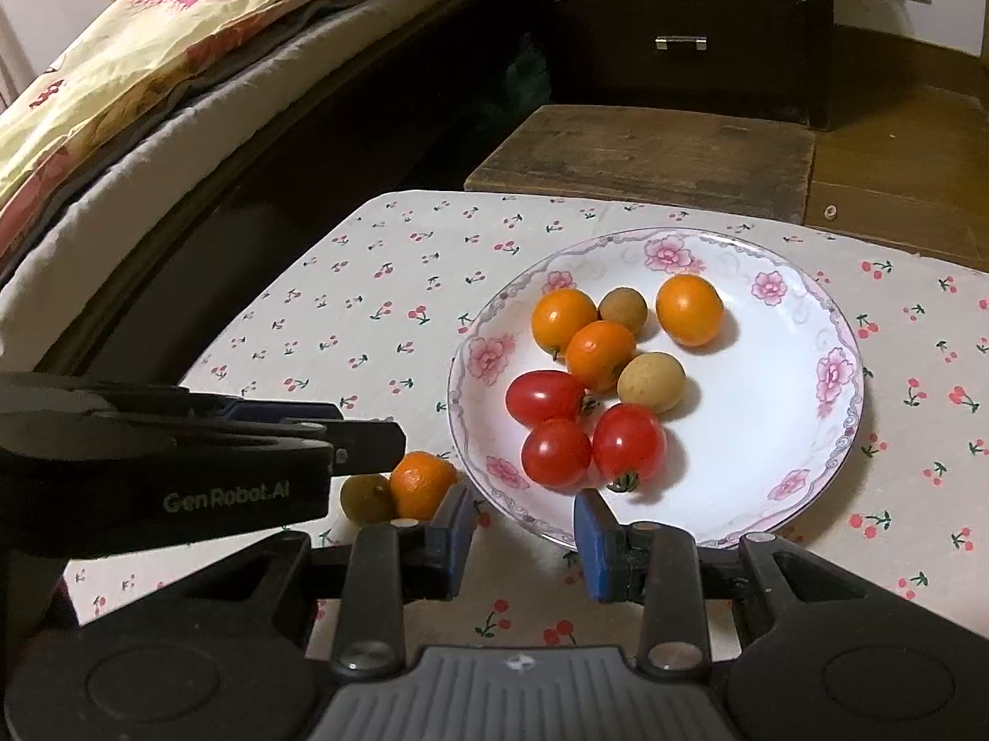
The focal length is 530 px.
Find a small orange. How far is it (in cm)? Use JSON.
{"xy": [689, 306], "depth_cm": 24.0}
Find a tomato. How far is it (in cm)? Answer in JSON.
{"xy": [630, 443], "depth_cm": 20.0}
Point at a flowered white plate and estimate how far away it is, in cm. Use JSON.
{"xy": [767, 417], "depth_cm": 21.6}
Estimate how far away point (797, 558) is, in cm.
7.6
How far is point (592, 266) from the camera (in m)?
0.285
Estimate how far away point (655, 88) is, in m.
0.867
